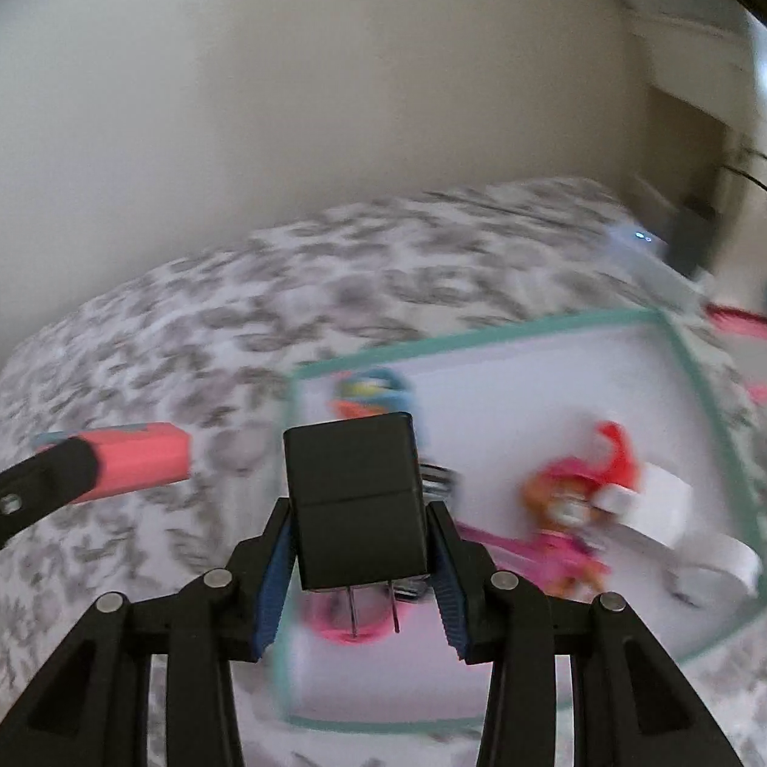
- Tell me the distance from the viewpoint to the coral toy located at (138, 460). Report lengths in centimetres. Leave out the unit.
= 11.4
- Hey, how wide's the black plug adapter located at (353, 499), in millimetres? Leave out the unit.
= 36
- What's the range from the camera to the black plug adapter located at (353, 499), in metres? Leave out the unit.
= 0.099
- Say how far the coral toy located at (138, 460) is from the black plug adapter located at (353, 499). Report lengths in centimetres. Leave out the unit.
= 7.7
